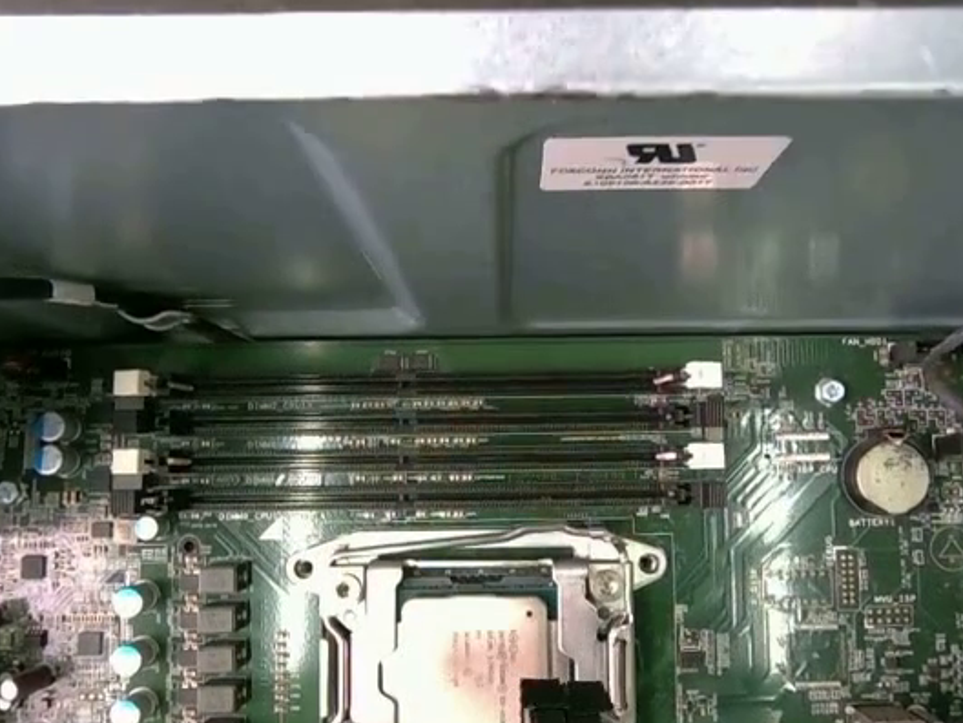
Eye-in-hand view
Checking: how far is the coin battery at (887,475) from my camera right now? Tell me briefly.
194 mm or so.
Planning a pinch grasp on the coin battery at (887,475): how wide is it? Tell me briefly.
Around 23 mm, I'd say.
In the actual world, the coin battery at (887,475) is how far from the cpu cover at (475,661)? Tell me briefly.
Just about 121 mm.
